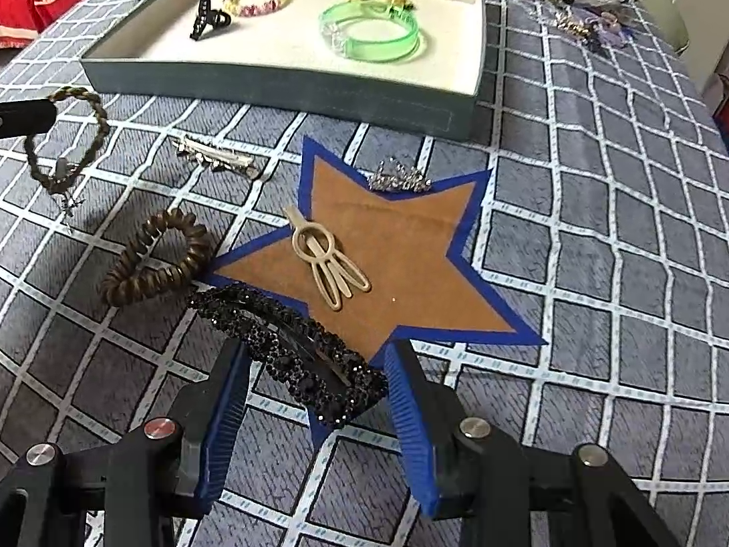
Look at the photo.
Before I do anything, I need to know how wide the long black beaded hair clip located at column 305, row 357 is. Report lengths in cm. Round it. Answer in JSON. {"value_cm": 2}
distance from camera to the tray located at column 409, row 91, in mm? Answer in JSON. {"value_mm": 205}
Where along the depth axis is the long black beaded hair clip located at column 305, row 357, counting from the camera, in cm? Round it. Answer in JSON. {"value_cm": 12}
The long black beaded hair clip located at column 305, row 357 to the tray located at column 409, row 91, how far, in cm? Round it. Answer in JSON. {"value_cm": 15}
